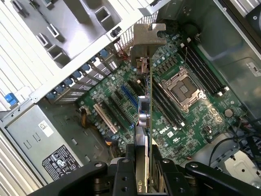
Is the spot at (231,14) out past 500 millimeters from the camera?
no
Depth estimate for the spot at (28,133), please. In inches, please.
approximately 10.3 inches
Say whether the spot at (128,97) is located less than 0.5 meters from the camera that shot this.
yes
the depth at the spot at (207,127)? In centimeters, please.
approximately 38.4 centimeters
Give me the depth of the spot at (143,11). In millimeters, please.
approximately 254 millimeters
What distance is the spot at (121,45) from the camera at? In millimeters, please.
approximately 324 millimeters
